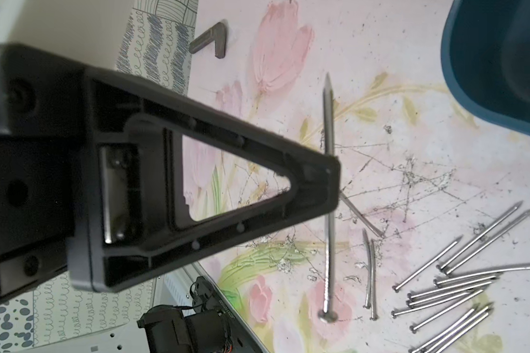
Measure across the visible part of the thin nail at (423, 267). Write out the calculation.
Physical size: about 7.3 cm
Edges: (394, 290), (463, 236)
Apparent size = sqrt((463 - 394)^2 + (290 - 236)^2) = 88 px
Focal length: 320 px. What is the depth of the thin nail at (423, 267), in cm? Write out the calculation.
Distance = focal length * physical size / apparent size = 320 * 7.3 / 88 = 26.5 cm
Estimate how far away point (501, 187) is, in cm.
23.2
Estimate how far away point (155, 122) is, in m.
0.095
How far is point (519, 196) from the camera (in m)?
0.224
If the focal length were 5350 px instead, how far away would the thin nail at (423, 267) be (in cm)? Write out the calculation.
Distance = focal length * physical size / apparent size = 5350 * 7.3 / 88 = 443.8 cm
